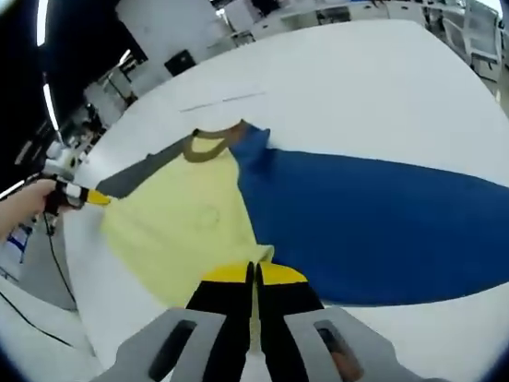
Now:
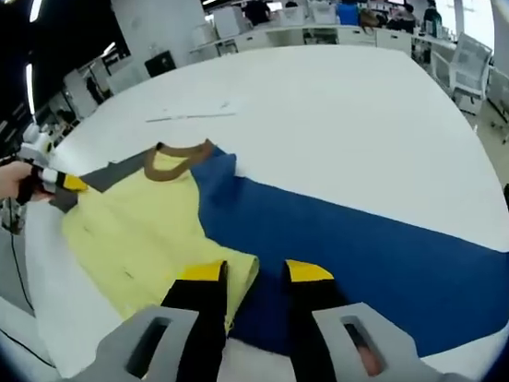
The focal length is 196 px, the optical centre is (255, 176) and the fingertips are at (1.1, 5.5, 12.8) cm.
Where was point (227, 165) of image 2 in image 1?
[262, 140]
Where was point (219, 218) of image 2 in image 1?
[258, 187]
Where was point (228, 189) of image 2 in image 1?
[264, 160]
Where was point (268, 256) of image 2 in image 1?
[305, 219]
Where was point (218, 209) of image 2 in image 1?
[257, 178]
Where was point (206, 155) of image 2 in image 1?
[241, 133]
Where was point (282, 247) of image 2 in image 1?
[317, 206]
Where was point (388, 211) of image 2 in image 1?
[414, 159]
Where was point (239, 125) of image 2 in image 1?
[270, 102]
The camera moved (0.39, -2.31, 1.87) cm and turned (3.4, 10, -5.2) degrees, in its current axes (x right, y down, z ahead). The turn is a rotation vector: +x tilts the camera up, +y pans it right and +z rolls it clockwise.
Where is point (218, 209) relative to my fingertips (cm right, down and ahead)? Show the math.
In image 1: (257, 178)
Lens distortion: too large to triangulate
Depth ~ 18.1 cm
Right of the camera = (x - centre x) * depth / focal length = (218 - 255) * 18.1 / 196 = -3.4 cm
Down from the camera = (y - centre y) * depth / focal length = (209 - 176) * 18.1 / 196 = 3.0 cm
From the fingertips = (right, down, depth) - fingertips = (-3.4, 3.0, 18.1) - (1.1, 5.5, 12.8) = (-4.5, -2.5, 5.3) cm
Between the fingers? no
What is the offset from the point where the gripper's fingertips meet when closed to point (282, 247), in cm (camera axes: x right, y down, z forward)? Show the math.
In image 1: (317, 206)
Lens distortion: too large to triangulate
Depth ~ 14.5 cm
Right of the camera ~ 2.1 cm
Down from the camera ~ 5.6 cm
From the fingertips = (right, down, depth) - fingertips = (2.1, 5.6, 14.5) - (1.1, 5.5, 12.8) = (1.0, 0.1, 1.7) cm
Between the fingers? no
